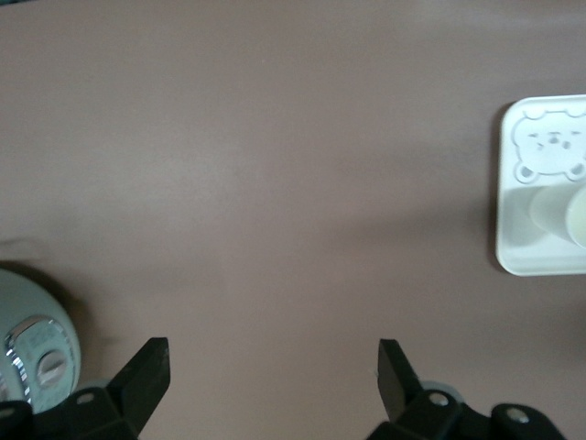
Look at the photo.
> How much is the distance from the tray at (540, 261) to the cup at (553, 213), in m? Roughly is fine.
Taking depth into account, the tray at (540, 261) and the cup at (553, 213) are 0.09 m apart.
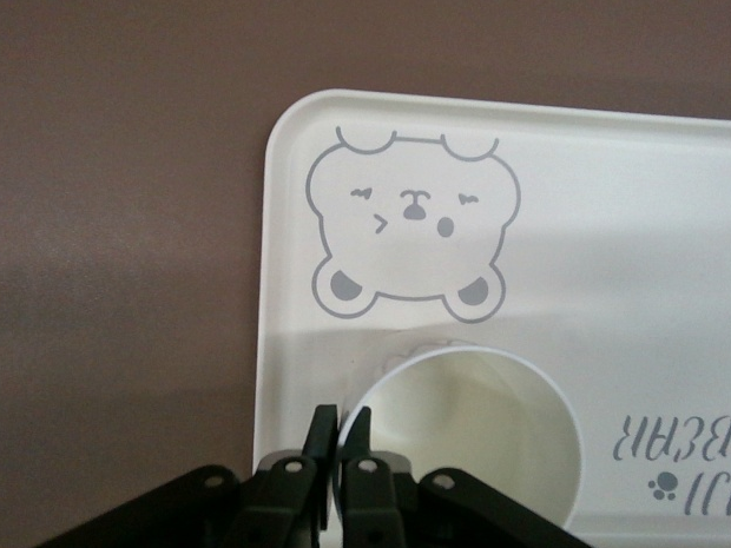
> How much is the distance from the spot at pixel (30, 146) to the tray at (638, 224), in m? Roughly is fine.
Taking depth into account, the spot at pixel (30, 146) and the tray at (638, 224) are 0.30 m apart.
